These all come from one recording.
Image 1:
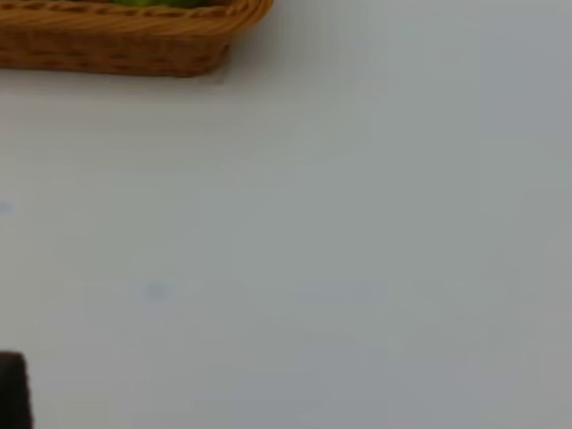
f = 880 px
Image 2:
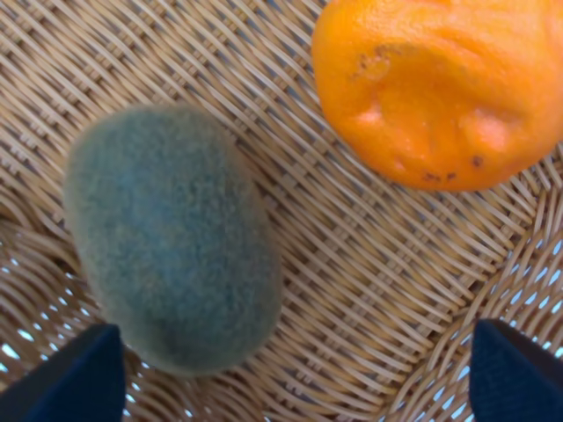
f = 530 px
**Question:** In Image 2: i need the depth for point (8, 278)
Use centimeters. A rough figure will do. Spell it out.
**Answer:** Sixteen centimetres.

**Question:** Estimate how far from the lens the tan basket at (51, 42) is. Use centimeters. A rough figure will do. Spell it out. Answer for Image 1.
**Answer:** Fifty centimetres.

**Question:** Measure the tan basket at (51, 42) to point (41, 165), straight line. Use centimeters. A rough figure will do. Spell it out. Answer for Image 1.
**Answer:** Seven centimetres.

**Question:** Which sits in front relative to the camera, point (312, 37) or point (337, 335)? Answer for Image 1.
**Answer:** Point (337, 335).

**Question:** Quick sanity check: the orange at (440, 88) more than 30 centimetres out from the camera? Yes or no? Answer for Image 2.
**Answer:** No.

